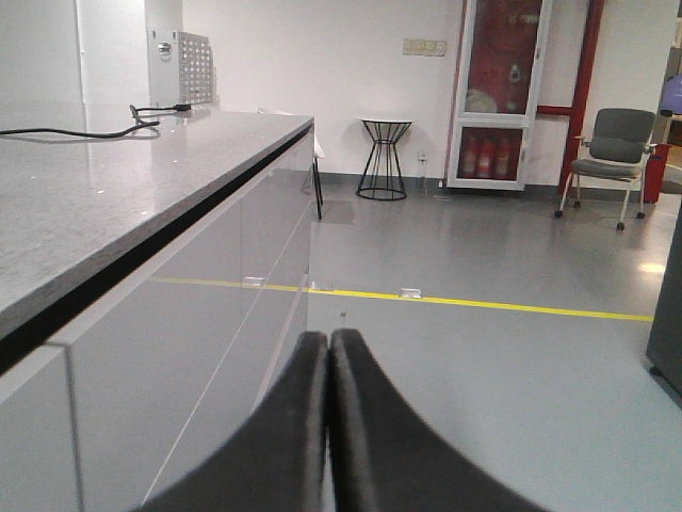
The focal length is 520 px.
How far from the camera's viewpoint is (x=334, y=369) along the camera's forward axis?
98mm

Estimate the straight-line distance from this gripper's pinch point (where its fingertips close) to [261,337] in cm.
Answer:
82.4

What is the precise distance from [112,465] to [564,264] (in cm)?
327.3

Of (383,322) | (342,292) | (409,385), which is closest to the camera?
(409,385)

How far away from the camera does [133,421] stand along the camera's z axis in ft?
1.446

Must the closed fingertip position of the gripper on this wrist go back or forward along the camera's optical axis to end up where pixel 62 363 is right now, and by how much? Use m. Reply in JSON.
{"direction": "forward", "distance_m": 0.214}

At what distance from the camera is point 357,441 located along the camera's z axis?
0.246 feet

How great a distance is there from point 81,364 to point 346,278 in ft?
8.241

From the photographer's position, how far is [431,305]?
2559 mm

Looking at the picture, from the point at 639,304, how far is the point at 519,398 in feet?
4.172

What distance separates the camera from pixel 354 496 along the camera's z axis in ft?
0.211

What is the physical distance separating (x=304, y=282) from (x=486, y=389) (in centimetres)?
85.3

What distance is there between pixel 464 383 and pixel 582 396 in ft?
1.334

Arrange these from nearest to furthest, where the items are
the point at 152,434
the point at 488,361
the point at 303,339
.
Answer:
the point at 303,339 → the point at 152,434 → the point at 488,361

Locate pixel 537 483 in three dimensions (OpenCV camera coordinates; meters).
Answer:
(0.573, 0.682, 1.447)

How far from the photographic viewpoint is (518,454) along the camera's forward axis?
5.107ft

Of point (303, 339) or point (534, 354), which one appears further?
point (534, 354)

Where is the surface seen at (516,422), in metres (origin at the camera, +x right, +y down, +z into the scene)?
(0.606, 0.608, 1.701)

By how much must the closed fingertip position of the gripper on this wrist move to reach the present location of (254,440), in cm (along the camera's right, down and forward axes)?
(-1.1, -0.1, -4.6)

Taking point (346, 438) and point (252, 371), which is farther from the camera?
point (252, 371)

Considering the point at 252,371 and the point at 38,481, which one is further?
the point at 252,371

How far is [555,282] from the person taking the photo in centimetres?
295.2

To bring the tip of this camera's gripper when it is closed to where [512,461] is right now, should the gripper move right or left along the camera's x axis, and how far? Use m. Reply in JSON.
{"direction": "right", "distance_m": 0.532}

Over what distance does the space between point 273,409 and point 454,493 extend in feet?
0.106

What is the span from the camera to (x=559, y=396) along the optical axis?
73.19 inches

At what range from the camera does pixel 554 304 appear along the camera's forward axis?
2.641 metres

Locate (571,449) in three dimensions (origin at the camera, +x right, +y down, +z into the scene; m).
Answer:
(0.732, 0.647, 1.590)
